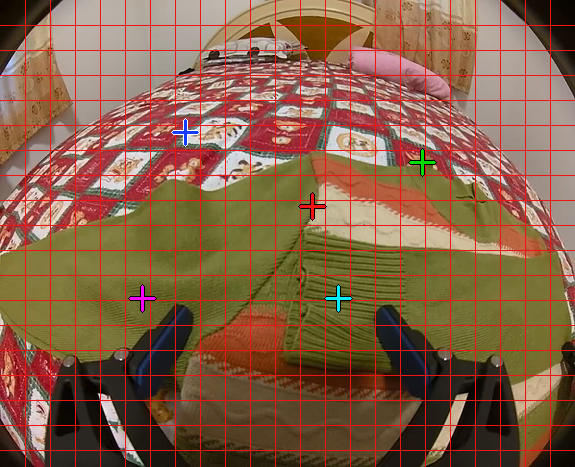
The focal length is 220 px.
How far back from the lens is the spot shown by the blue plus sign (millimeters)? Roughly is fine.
255
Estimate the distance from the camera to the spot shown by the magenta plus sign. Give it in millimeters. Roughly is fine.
97
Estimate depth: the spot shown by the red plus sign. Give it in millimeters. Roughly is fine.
133
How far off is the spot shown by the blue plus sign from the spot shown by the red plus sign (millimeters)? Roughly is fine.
234
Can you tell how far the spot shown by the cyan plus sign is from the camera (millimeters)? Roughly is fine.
103
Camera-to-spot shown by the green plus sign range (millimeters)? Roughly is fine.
191
